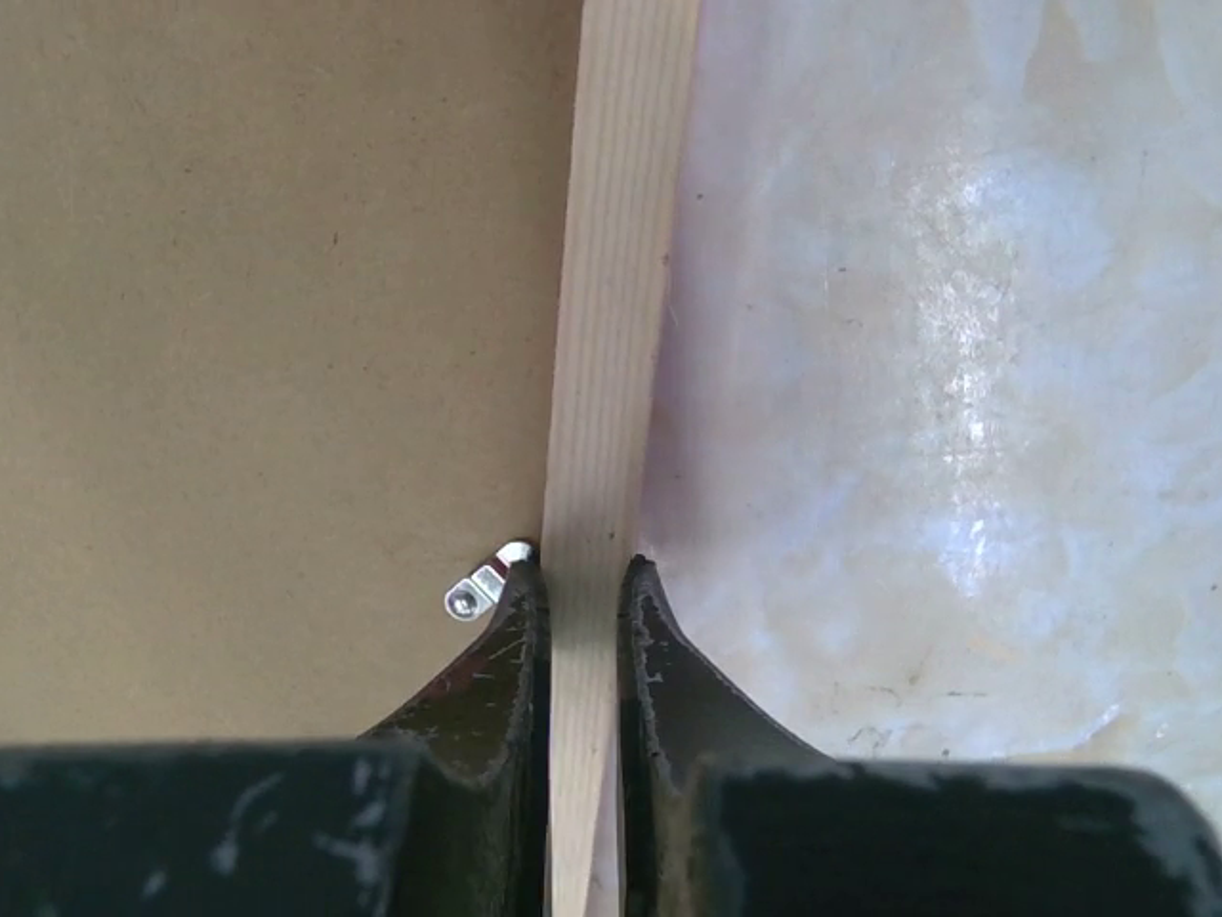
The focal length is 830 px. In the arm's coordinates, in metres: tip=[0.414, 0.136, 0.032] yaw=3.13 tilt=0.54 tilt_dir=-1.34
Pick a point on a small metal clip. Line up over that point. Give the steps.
Small metal clip: pixel (476, 593)
Spot straight below the gripper: (602, 553)
Gap right in the image: about -0.025 m
Gap up in the image: about -0.010 m
Image right, in the arm's axes = (cos(yaw), sin(yaw)) = (cos(3.13), sin(3.13)) = (-1.000, 0.012)
Image up, in the arm's axes = (-sin(yaw), cos(yaw)) = (-0.012, -1.000)
Move = gap right * image right + gap up * image up = -0.025 * (-1.000, 0.012) + (-0.010) * (-0.012, -1.000) = (0.025, 0.010) m
Target = tip + move = (0.414, 0.136) + (0.025, 0.010) = (0.439, 0.146) m
Length of the move = sqrt(0.025^2 + 0.010^2) = 0.027 m
Lined up before the move (within 0.02 m)? 0.027 >= 0.02, so no
